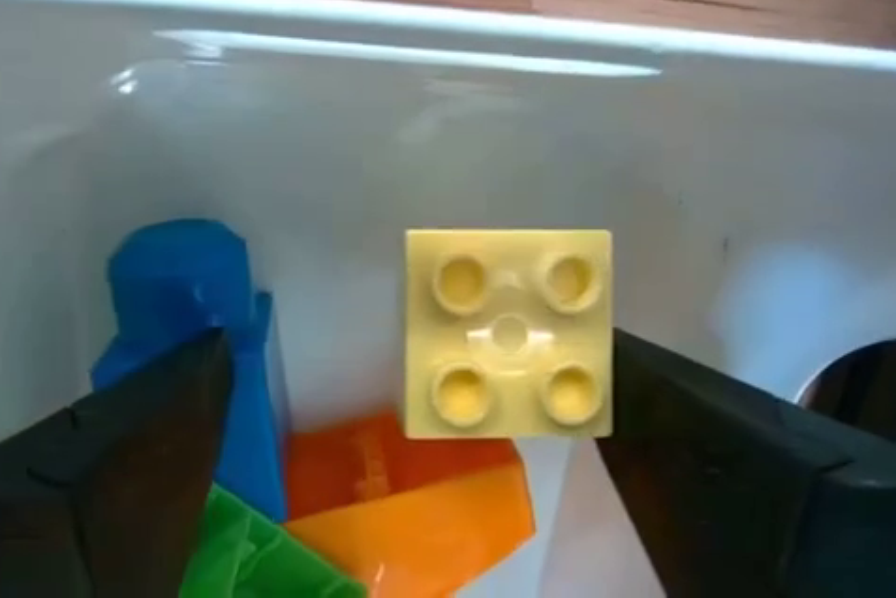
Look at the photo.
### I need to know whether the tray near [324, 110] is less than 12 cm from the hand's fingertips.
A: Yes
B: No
A

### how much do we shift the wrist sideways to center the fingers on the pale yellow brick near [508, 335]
Right 0.9 cm

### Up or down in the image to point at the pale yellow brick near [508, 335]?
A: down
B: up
B

